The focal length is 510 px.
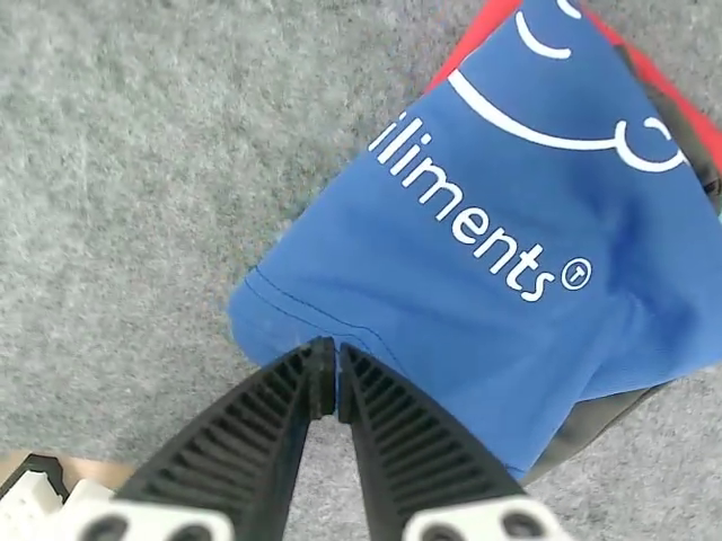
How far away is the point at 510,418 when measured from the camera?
20.2 cm

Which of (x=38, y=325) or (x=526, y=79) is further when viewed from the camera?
(x=38, y=325)

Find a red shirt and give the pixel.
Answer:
(460, 51)

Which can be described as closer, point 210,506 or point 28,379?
point 210,506

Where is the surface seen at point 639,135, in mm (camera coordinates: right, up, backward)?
(86, 43, -164)

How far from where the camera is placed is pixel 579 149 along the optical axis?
170 mm

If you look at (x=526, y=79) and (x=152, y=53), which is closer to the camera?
(x=526, y=79)

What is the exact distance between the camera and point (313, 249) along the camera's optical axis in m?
0.18

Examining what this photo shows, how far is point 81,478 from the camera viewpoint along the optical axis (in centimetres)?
26.7

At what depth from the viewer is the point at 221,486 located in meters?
0.08

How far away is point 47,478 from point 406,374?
20.0 centimetres

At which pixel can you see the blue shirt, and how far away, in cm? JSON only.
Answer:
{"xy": [508, 282], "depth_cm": 19.0}

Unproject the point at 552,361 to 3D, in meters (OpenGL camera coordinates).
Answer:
(0.070, -0.035, -0.199)

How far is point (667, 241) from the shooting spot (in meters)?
0.18

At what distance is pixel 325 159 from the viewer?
23.6cm

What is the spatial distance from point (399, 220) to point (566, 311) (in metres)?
0.07

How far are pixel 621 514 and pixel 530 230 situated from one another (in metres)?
0.23

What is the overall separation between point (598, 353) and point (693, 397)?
0.15 meters

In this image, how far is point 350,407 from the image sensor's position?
119 mm
